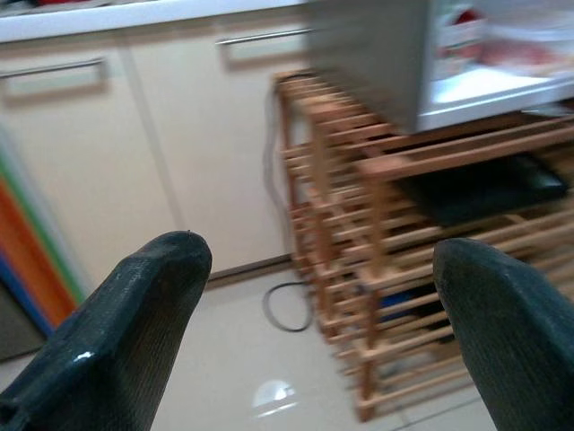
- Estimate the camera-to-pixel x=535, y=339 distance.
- 2.5 inches
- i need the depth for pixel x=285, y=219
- 40.3 inches
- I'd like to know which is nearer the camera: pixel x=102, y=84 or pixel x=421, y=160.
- Pixel x=421, y=160
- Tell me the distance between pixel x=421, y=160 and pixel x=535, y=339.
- 16.0 inches
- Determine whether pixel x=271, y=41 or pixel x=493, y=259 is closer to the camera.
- Pixel x=493, y=259
